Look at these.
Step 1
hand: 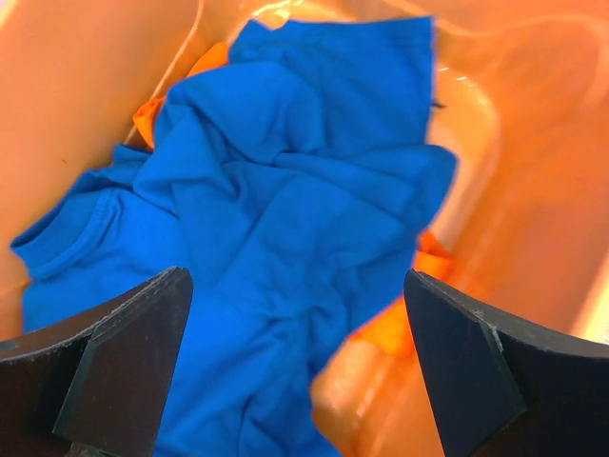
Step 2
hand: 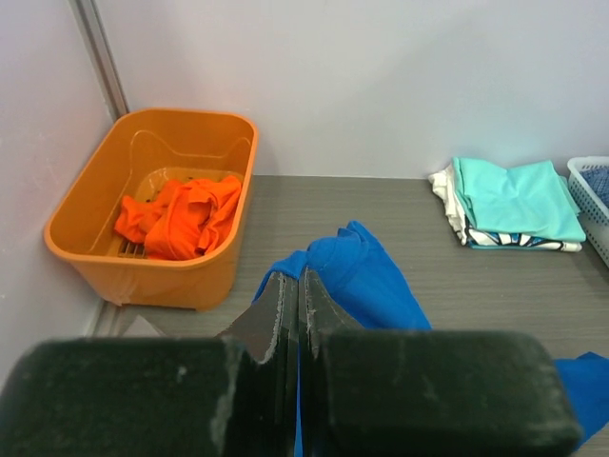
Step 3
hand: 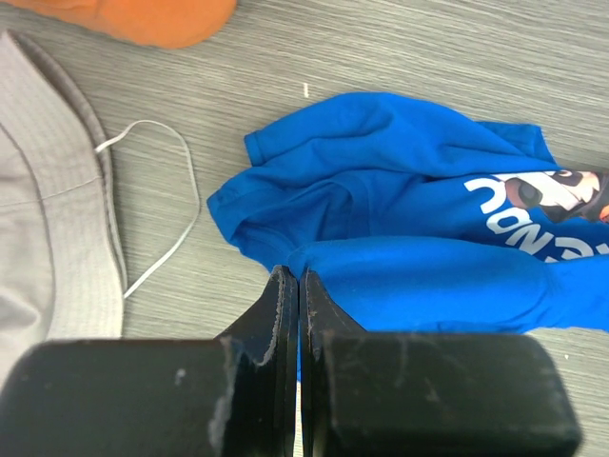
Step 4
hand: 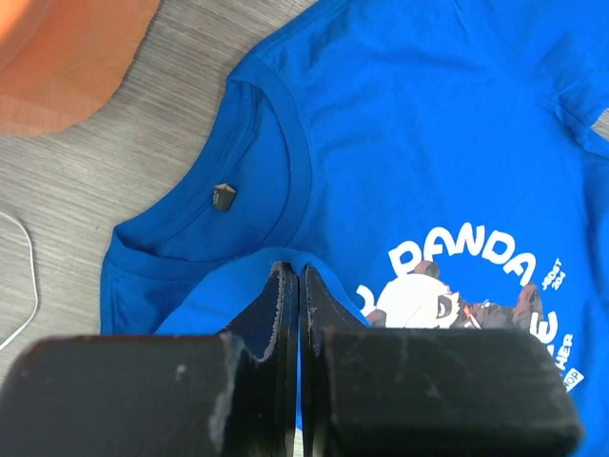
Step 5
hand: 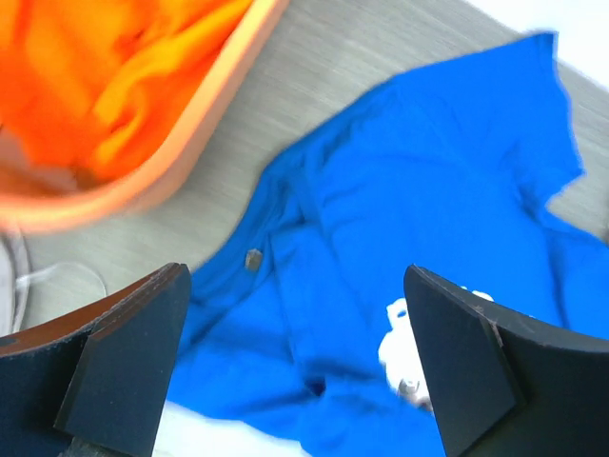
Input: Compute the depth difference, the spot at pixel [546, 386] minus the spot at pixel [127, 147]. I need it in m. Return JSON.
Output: {"estimate_m": -0.139}
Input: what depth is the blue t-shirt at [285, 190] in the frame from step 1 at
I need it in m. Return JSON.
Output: {"estimate_m": 0.235}
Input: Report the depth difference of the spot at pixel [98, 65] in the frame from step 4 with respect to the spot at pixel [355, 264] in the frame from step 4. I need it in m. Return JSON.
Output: {"estimate_m": -0.117}
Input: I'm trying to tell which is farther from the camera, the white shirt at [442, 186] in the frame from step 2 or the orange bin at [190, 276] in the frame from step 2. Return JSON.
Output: {"estimate": "white shirt"}
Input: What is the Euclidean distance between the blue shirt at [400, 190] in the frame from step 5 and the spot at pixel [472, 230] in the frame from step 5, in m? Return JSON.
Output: {"estimate_m": 0.091}
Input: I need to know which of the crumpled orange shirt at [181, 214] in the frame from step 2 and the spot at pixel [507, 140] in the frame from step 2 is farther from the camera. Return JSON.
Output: {"estimate": "spot at pixel [507, 140] in the frame from step 2"}
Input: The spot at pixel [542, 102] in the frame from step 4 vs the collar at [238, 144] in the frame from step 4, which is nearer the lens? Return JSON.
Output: {"estimate": "collar at [238, 144] in the frame from step 4"}
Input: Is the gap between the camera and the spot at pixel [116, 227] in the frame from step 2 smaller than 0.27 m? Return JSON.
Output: {"estimate": false}
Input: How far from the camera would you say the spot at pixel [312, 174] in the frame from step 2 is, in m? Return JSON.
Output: {"estimate_m": 0.882}
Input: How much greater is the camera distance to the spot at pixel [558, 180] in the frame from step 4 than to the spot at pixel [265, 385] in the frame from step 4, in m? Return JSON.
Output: {"estimate_m": 0.279}
